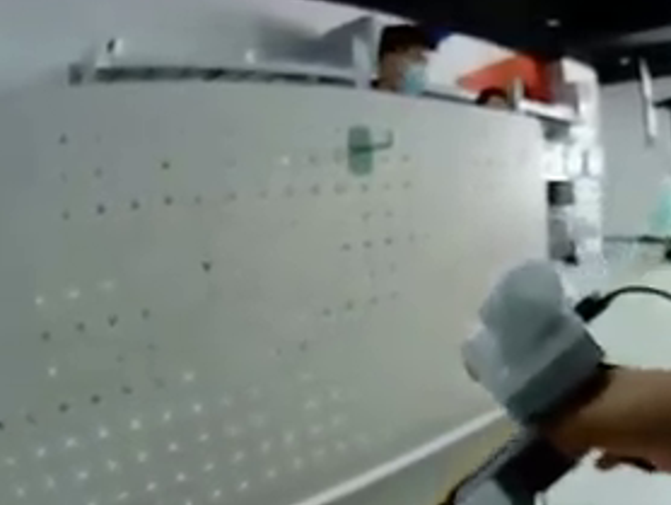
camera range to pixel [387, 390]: 19 inches
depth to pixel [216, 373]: 15 inches
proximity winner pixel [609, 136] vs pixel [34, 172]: pixel [34, 172]
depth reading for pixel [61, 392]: 12 inches
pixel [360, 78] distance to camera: 112 inches
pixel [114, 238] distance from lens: 13 inches
